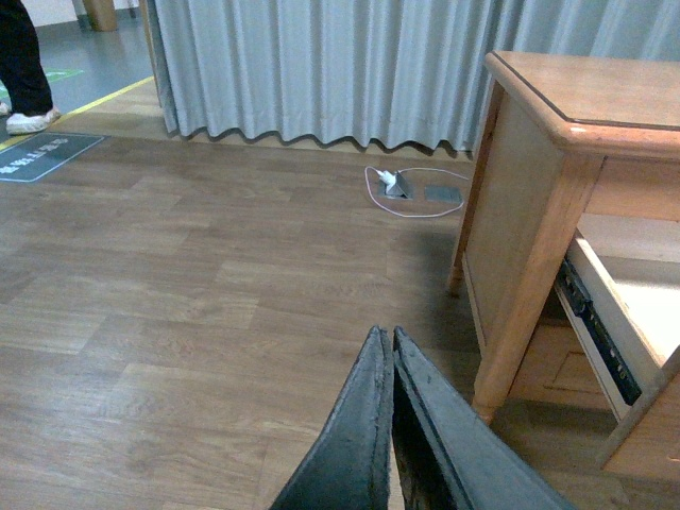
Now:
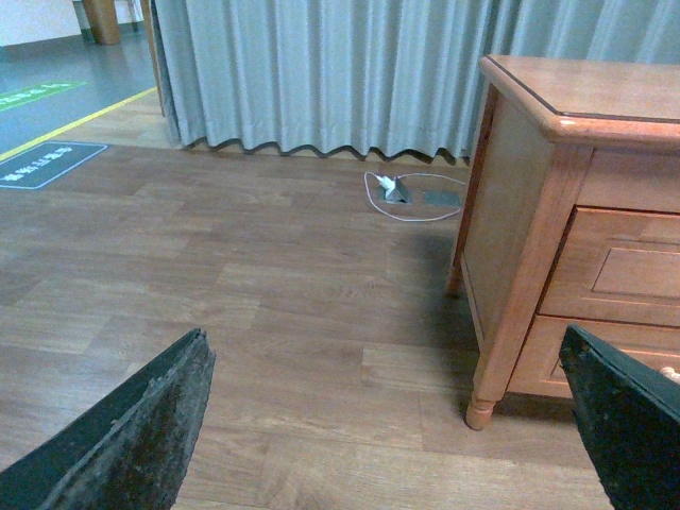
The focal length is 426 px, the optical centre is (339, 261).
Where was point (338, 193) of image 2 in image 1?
[338, 188]
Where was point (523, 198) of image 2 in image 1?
[529, 204]
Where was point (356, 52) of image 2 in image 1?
[357, 42]
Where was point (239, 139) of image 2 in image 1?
[239, 129]
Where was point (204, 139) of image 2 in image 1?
[204, 129]
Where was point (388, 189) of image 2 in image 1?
[389, 184]
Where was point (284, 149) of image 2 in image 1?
[285, 138]
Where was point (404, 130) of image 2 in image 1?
[405, 121]
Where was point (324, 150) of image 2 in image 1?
[325, 140]
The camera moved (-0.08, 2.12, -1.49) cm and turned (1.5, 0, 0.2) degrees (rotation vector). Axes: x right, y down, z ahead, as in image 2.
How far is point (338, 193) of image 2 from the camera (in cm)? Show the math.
Same point in image 1: (338, 188)
Lens distortion: small
Without the rotation = (338, 188) rotated by (-1.5, 0, -0.2) degrees = (338, 199)
Parallax in y = 199 - 193 = 6 px, too small to triangulate
Estimated depth ≈ 149.3 cm
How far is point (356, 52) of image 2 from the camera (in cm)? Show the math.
Same point in image 1: (357, 42)
Lens distortion: small
Without the rotation = (357, 42) rotated by (-1.5, 0, -0.2) degrees = (356, 56)
Parallax in y = 56 - 52 = 4 px, too small to triangulate
Estimated depth ≈ 159.8 cm
